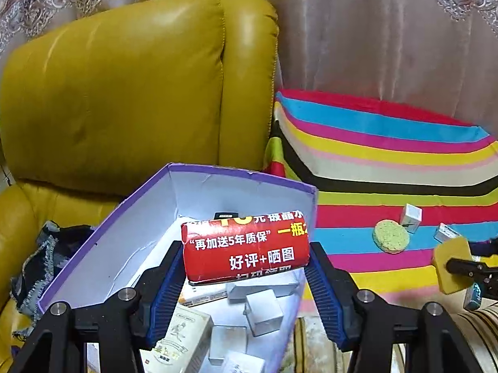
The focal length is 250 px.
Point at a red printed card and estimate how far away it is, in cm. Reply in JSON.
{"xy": [246, 249], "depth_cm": 10.0}
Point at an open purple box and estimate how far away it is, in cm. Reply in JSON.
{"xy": [177, 180], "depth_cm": 39.7}
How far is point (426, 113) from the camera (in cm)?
63.0
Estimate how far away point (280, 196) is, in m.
0.359
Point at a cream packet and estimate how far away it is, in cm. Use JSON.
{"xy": [179, 350], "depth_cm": 20.3}
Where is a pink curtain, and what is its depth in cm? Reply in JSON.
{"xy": [391, 34], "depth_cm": 48.8}
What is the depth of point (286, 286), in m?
0.281
